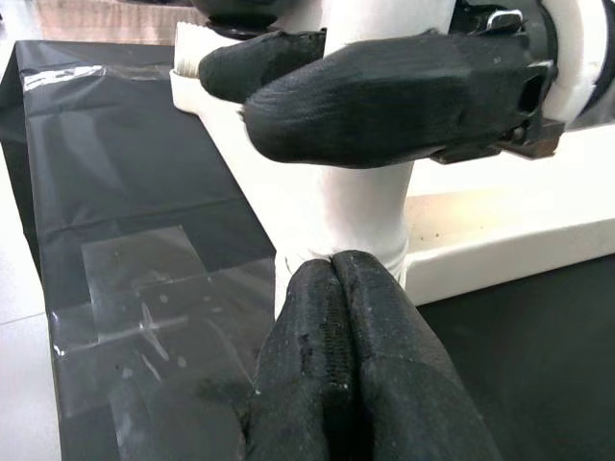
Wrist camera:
(1) What is the true 3D distance from the surface at 180,304 to the surface at 229,361? [inches]
Solution: 1.6
(2) Can you tell if the surface at 227,88 is more than 10 in away from the camera?
Solution: nope
(3) The surface at 258,316 is how far from the surface at 128,330? [inches]
Solution: 2.2
(4) Estimate, in the real 3D scene, the distance from the surface at 227,88 to the surface at 209,390. [inches]
Solution: 4.5
